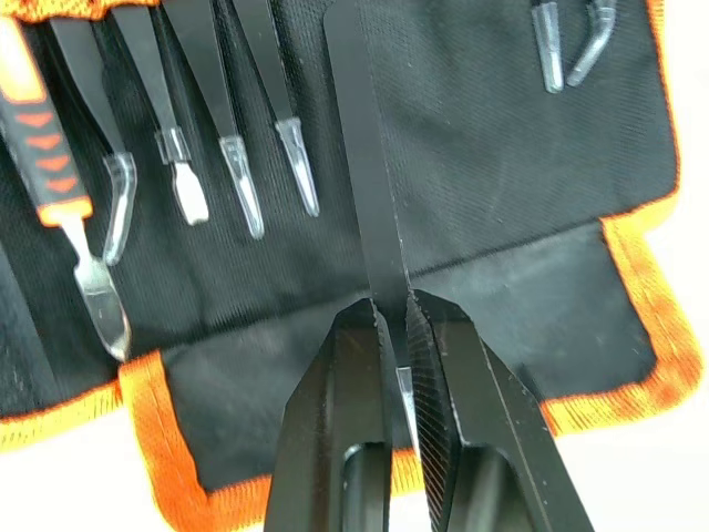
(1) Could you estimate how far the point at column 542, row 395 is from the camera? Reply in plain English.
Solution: The depth at the point at column 542, row 395 is 14.1 cm.
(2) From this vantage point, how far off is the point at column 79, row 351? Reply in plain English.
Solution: The z-distance from the camera to the point at column 79, row 351 is 11.5 cm.
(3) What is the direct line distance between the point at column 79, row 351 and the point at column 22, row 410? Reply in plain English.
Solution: The direct distance between the point at column 79, row 351 and the point at column 22, row 410 works out to 2.1 cm.
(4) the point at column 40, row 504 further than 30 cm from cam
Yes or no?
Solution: No.
